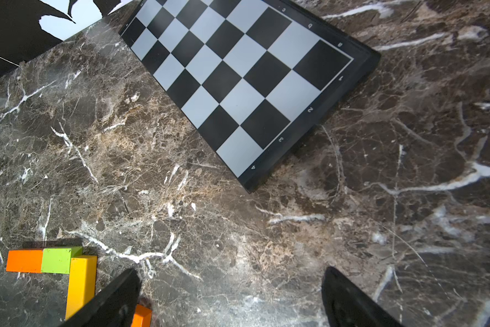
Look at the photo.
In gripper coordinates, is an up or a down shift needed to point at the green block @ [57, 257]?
down
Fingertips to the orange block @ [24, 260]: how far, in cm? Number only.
35.8
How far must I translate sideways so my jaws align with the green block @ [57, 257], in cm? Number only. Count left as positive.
23.1
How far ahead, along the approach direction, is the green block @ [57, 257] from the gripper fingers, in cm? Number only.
11.0
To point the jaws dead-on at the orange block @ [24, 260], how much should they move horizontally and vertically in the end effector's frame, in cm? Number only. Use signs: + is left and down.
(30.2, 14.6)
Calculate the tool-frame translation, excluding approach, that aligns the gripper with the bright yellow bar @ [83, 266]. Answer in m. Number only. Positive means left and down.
(0.181, 0.116)
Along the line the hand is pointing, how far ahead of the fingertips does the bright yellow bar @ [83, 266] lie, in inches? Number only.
3.7
